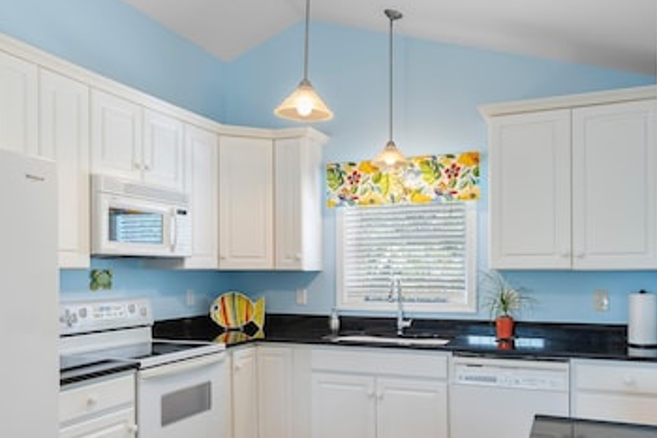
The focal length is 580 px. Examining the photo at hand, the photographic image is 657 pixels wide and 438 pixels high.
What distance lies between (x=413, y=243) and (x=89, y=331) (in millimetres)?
2153

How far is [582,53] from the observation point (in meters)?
3.48

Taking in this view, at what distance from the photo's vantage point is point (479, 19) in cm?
339

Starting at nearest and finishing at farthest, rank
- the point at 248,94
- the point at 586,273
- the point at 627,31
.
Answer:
the point at 627,31, the point at 586,273, the point at 248,94

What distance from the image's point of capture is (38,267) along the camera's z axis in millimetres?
2007

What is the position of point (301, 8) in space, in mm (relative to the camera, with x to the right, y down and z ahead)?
(-196, -1443, 4266)

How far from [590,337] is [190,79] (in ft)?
10.3

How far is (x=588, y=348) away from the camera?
3.16 m

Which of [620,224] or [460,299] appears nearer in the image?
[620,224]

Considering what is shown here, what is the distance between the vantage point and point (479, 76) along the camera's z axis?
3926 millimetres

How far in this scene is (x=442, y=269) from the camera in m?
3.94

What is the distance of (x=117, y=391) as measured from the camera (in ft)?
8.33

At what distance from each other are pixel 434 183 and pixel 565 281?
3.39ft

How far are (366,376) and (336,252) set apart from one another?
107 centimetres

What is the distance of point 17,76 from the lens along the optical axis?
2.53 m

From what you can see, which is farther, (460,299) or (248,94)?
(248,94)

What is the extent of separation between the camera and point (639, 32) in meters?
3.00

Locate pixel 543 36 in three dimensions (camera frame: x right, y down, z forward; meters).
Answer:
(1.18, -0.98, 3.38)

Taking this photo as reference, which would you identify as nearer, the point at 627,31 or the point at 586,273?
the point at 627,31

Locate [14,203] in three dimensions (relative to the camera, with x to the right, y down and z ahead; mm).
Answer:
(-1049, -44, 1932)

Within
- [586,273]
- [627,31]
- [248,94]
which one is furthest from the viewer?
[248,94]

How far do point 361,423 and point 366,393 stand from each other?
0.62 feet

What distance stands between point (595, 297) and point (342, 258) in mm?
1657
